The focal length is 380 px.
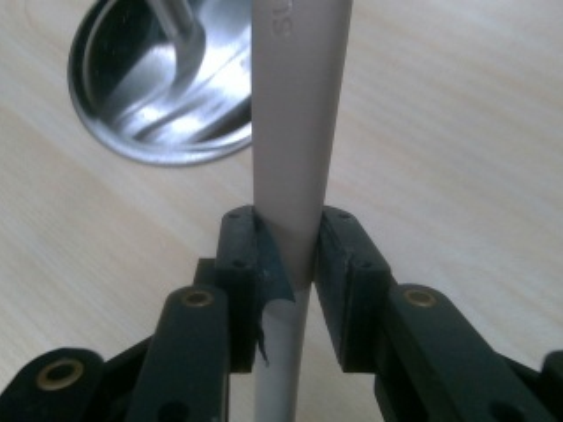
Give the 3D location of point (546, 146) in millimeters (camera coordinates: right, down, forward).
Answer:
(128, -31, 197)

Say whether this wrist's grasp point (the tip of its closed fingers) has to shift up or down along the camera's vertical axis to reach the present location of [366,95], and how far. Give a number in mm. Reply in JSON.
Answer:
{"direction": "up", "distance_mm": 70}

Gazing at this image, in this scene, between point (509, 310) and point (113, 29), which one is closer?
point (509, 310)

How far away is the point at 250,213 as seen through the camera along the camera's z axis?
98 mm

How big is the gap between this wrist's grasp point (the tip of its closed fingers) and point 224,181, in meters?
0.09

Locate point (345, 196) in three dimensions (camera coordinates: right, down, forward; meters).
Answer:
(0.032, -0.007, 0.195)

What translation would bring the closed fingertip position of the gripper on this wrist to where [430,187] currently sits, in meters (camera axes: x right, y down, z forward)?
(0.073, -0.020, 0.081)

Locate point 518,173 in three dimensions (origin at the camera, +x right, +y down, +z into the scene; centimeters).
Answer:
(11.3, -1.8, 19.4)

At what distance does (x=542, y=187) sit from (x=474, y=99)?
0.178ft

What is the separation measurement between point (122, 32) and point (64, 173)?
9.1cm

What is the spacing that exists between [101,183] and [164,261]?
0.191ft

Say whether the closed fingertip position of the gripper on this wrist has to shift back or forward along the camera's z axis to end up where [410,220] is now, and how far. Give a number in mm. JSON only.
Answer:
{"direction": "forward", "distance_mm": 77}

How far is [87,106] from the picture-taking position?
0.693 feet

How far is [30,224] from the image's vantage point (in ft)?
0.65

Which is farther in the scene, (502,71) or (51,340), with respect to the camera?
(502,71)

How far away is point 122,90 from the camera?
8.34 inches

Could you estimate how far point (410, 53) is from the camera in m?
0.21

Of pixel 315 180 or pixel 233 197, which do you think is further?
pixel 233 197

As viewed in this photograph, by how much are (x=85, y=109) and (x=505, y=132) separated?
0.23 meters

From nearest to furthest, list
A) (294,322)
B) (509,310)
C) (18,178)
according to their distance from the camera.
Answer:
(294,322), (509,310), (18,178)

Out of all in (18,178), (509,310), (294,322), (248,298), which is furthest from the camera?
(18,178)

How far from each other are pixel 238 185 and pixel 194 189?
2.4 centimetres

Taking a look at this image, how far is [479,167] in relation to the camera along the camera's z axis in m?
0.20

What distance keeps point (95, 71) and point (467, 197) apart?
0.21m

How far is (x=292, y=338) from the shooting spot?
103 millimetres

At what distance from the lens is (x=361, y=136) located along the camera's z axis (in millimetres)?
203

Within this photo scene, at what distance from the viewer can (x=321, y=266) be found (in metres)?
0.10
